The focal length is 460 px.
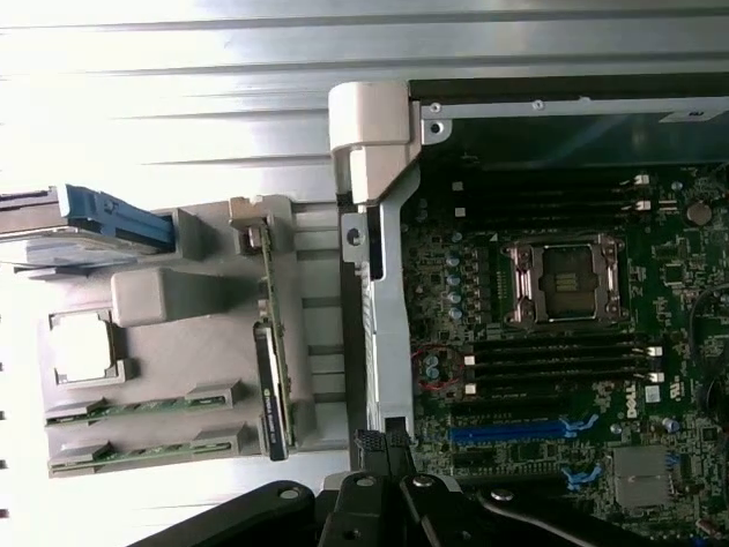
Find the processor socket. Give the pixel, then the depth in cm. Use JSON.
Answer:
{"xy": [566, 281], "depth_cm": 36.7}

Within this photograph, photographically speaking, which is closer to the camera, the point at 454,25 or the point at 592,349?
the point at 592,349

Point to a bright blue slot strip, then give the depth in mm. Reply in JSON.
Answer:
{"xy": [512, 433], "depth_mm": 360}

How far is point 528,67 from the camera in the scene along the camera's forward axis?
39.2 cm

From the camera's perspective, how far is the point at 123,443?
0.362 m

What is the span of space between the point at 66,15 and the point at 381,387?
41.2 centimetres

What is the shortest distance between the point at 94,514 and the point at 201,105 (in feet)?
1.154

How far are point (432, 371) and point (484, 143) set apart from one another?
0.174 meters

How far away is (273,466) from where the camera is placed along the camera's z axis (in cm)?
37.2

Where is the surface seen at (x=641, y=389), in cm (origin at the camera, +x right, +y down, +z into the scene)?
(22.7, 9.5, 36.9)

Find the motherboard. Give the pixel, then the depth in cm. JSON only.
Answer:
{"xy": [547, 376], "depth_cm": 36.5}

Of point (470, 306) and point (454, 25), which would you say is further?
point (454, 25)

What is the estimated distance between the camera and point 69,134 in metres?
0.378

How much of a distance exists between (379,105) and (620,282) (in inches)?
10.66

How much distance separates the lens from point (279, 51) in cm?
38.7

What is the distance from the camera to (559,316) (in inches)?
14.38

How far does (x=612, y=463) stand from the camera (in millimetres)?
365

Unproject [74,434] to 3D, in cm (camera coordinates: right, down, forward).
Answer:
(-23.4, 13.0, 36.0)

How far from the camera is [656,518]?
36.7cm
